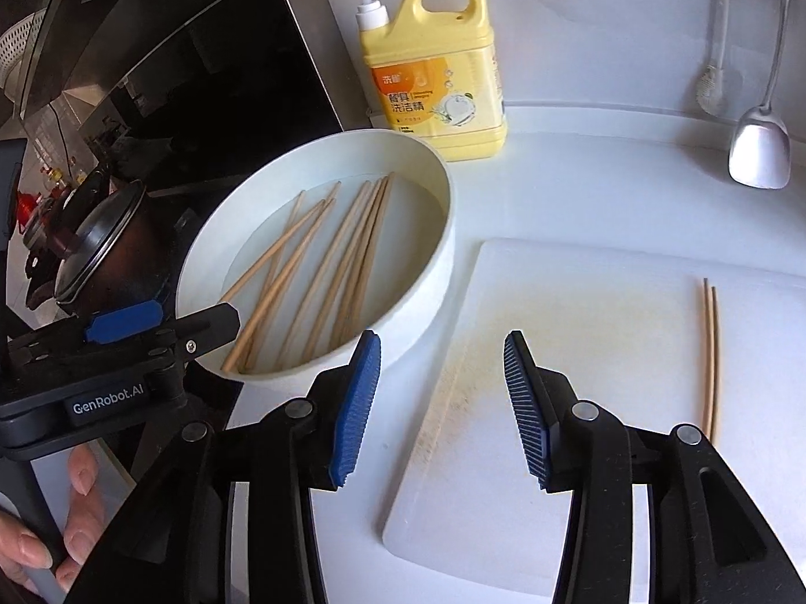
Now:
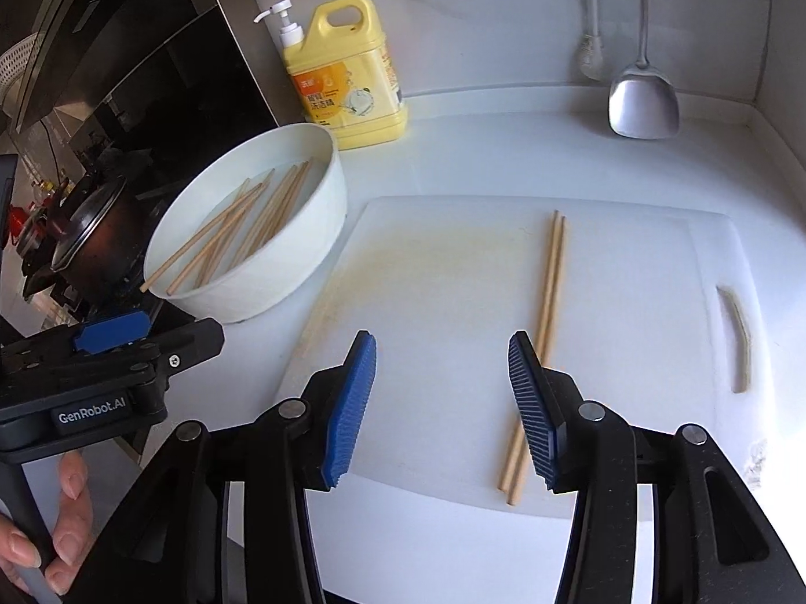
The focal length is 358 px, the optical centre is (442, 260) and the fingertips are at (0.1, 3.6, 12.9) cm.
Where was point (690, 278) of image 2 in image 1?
out of view
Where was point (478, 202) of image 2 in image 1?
[620, 259]
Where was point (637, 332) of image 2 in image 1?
[777, 416]
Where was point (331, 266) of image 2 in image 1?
[445, 331]
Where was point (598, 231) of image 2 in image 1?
[738, 301]
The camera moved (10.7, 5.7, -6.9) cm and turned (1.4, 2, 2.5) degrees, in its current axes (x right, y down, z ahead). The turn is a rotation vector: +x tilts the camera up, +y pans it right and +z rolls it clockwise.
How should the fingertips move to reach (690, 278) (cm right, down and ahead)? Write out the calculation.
Same point in image 1: out of view, so can't triangulate
Depth ≈ 24.7 cm
Right of the camera ≈ 20.8 cm
Down from the camera ≈ 1.5 cm
From the fingertips = (right, down, depth) − fingertips = (20.8, 1.5, 24.7) − (0.1, 3.6, 12.9) = (20.7, -2.1, 11.8) cm
Between the fingers? no
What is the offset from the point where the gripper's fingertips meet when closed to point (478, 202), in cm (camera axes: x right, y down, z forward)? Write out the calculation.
Same point in image 1: (620, 259)
Lens distortion: too large to triangulate
Depth ≈ 35.4 cm
Right of the camera = (x − centre x) × depth ÷ focal length = (478 − 442) × 35.4 ÷ 358 = 3.6 cm
Down from the camera = (y − centre y) × depth ÷ focal length = (202 − 260) × 35.4 ÷ 358 = -5.7 cm
From the fingertips = (right, down, depth) − fingertips = (3.6, -5.7, 35.4) − (0.1, 3.6, 12.9) = (3.5, -9.3, 22.5) cm
Between the fingers? no
